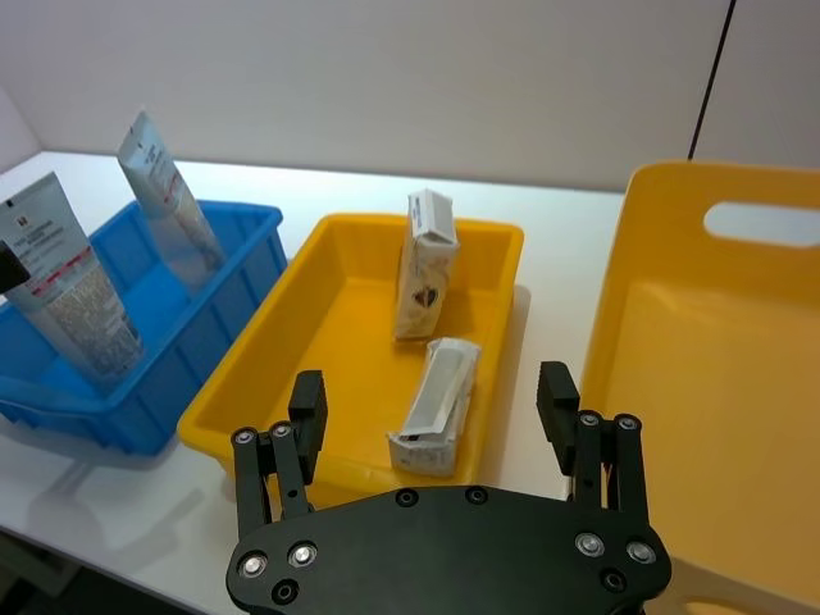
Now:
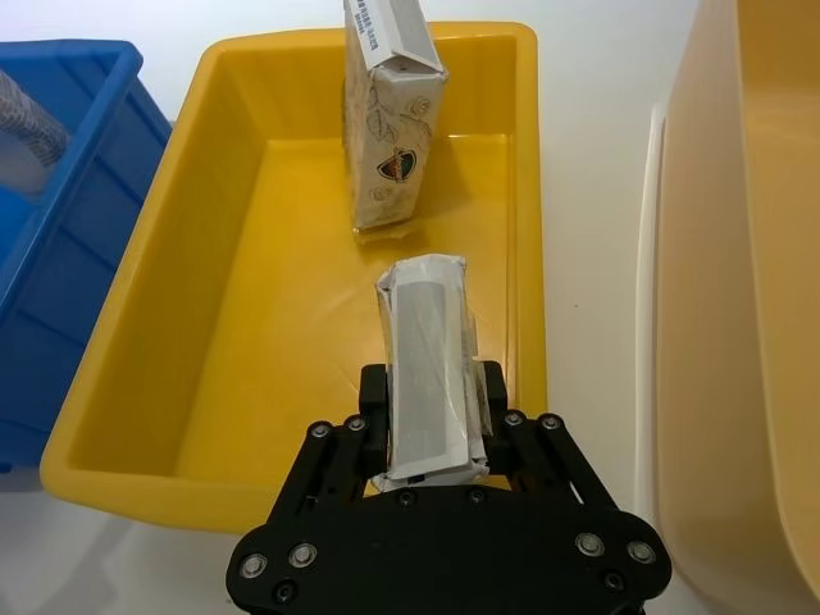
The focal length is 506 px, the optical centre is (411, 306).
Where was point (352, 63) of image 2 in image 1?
[408, 235]
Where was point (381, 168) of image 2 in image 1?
[414, 296]
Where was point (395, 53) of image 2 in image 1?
[430, 230]
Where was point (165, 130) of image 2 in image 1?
[284, 263]
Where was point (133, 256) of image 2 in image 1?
[255, 323]
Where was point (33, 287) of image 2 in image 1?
[189, 335]
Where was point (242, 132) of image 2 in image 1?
[332, 269]
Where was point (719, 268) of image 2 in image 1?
[588, 358]
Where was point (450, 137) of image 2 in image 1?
[469, 292]
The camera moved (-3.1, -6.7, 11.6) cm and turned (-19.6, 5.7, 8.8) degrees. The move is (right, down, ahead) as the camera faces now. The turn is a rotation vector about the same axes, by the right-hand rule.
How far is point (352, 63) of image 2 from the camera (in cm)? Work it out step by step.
Same point in image 1: (408, 235)
Lens distortion: small
With the camera's turn undone = (408, 235) rotated by (19.6, -5.7, -8.8) degrees = (327, 47)
Shift in x = 327 - 352 = -25 px
Pixels from centre = 327 - 411 = -84 px
Depth = (focal length × move right - pixels from centre × move ahead) / shift = (506 × (-3.1) - (-84) × 11.6) / (-25) = (-1568.6 - (-974.4)) / (-25) = -594.2 / (-25) = 23.8 cm
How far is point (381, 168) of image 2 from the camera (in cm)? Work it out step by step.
Same point in image 1: (414, 296)
Lens distortion: small
With the camera's turn undone = (414, 296) rotated by (19.6, -5.7, -8.8) degrees = (346, 118)
Shift in y = 118 - 168 = -50 px
Pixels from centre = 118 - 306 = -188 px
Depth = (focal length × move down - pixels from centre × move ahead) / shift = (506 × (-6.7) - (-188) × 11.6) / (-50) = (-3390.2 - (-2180.8)) / (-50) = -1209.4 / (-50) = 24.2 cm
